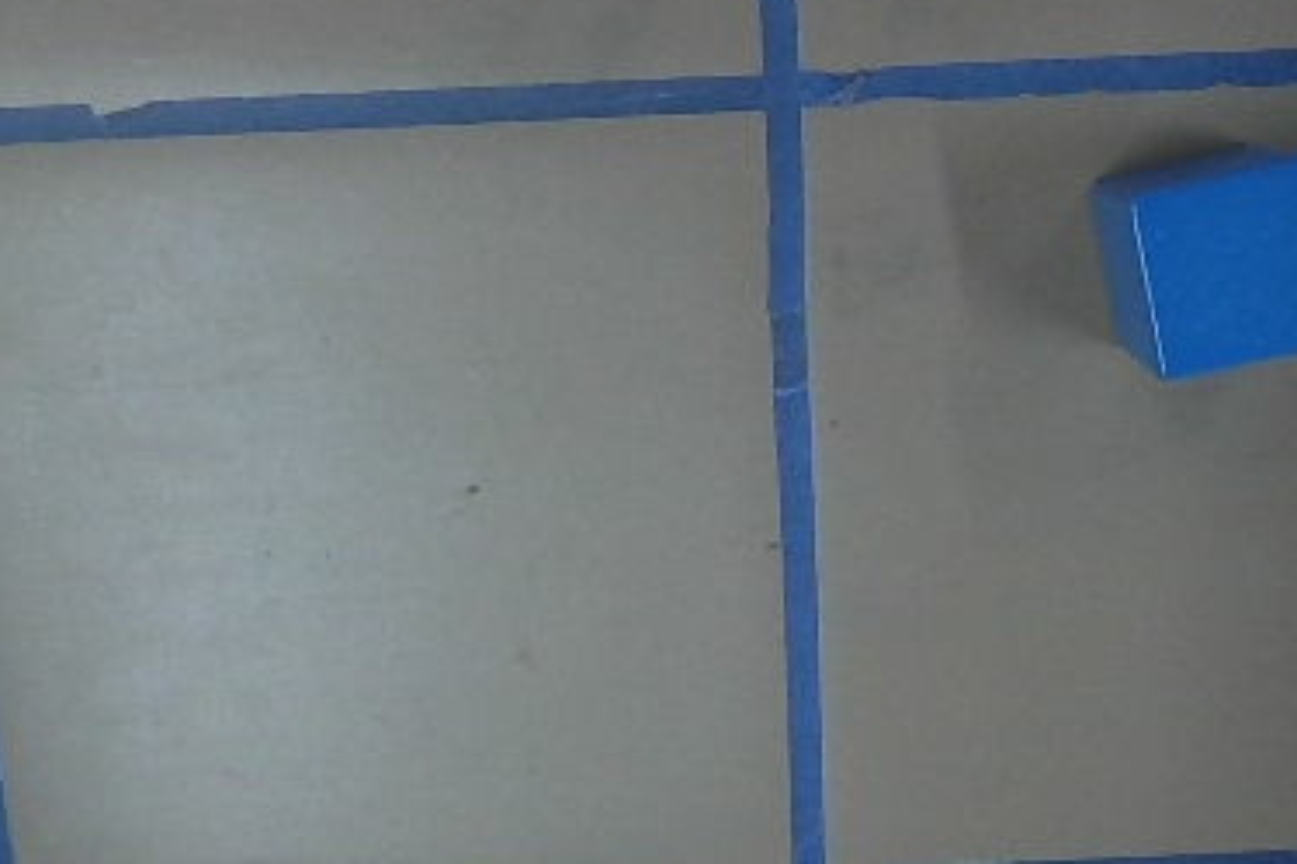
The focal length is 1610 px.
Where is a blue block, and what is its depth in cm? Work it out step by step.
Location: (1222, 268)
Edge pixels: (1201, 159), (1242, 363)
Size in the image = sqrt((1242 - 1201)^2 + (363 - 159)^2) = 208 px
Physical size ≈ 5.4 cm
Depth = focal length * physical size / size in the image = 1610 * 5.4 / 208 = 41.8 cm
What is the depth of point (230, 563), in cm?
47.2
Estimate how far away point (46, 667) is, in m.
0.477
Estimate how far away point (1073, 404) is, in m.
0.466
